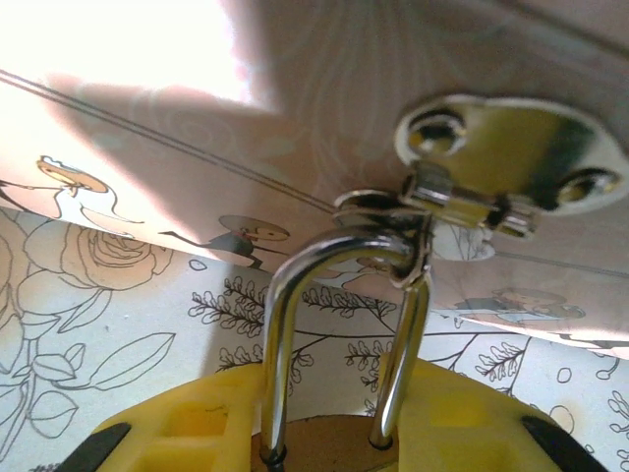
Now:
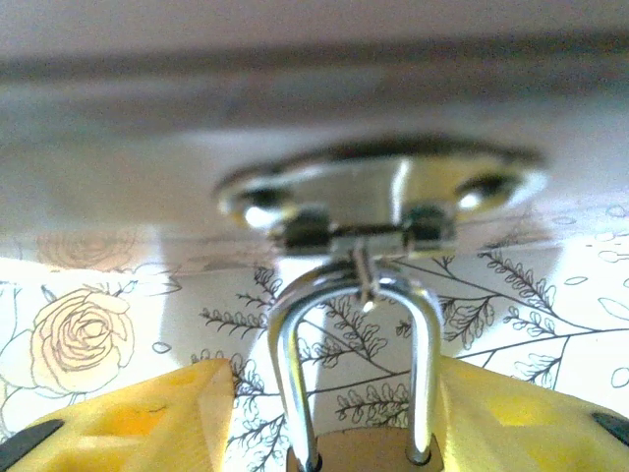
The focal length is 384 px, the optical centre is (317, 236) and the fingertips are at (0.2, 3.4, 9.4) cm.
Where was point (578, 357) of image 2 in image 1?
[536, 353]
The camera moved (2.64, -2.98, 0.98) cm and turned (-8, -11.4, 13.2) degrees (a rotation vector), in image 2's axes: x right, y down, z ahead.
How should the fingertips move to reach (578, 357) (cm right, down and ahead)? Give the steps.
In image 1: (536, 353)
Lens distortion: small
Without the rotation = (536, 353) rotated by (8, 11.4, -13.2) degrees = (663, 242)
Shift in y = 242 - 357 = -115 px
Pixels from centre = 242 - 236 = 6 px
Depth = (focal length · move down - pixels from centre · move ahead) / shift = (384 · (-2.98) - 6 · 0.98) / (-115) = (-1144.32 - 5.88) / (-115) = -1150.2 / (-115) = 10.0 cm
Right of the camera = (x - centre x) · depth / focal length = (578 - 317) · 10.0 / 384 = 6.8 cm
Down from the camera = (y - centre y) · depth / focal length = (357 - 236) · 10.0 / 384 = 3.2 cm
Offset = (right, down, depth) - fingertips = (6.8, 3.2, 10.0) - (0.2, 3.4, 9.4) = (6.6, -0.2, 0.6) cm
Would closing now pinch that exact spot? no
